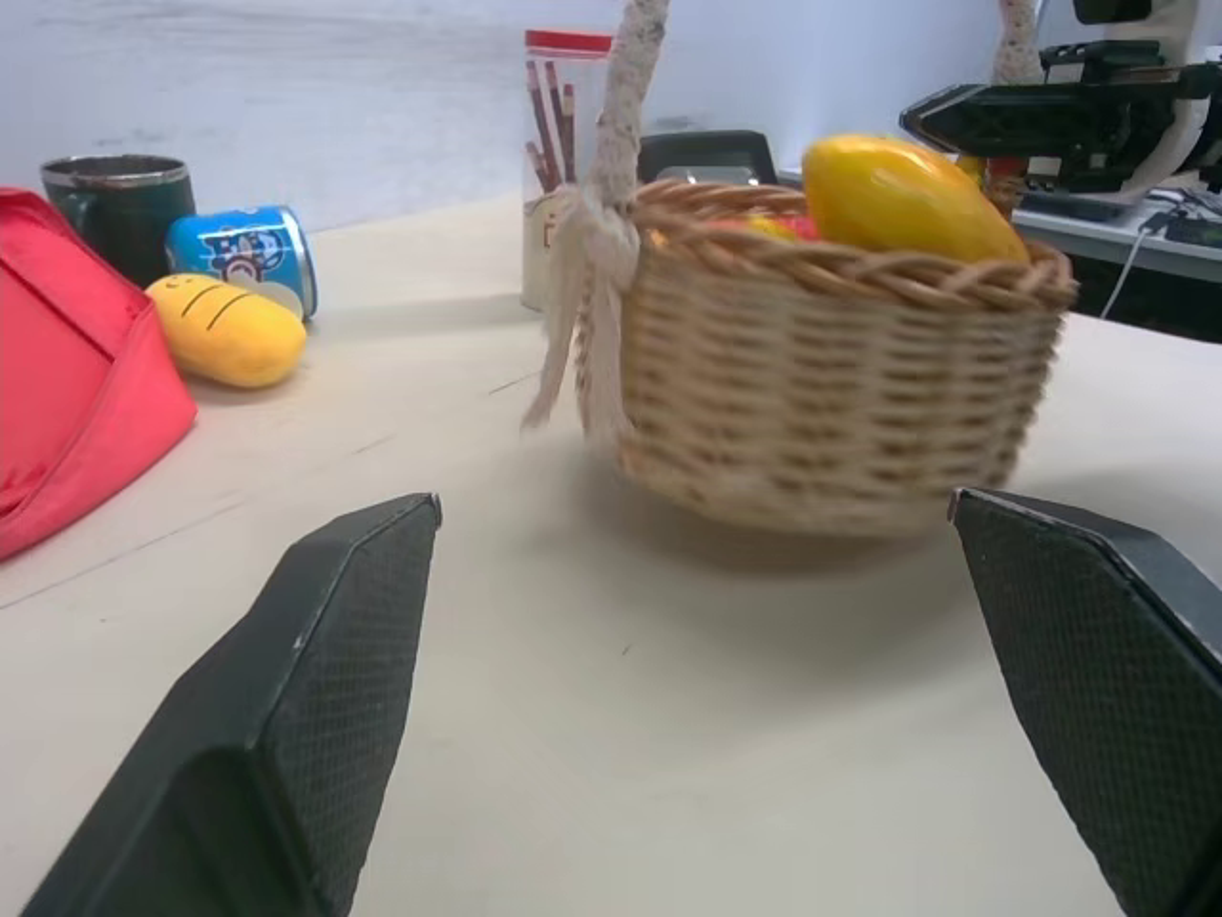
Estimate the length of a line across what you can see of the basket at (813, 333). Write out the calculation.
True size: about 18.4 cm
Edge pixels: (569, 197), (1018, 448)
Apparent size = sqrt((1018 - 569)^2 + (448 - 197)^2) = 514 px
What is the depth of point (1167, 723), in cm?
6.3
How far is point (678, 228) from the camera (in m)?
0.248
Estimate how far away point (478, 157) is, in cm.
84.2
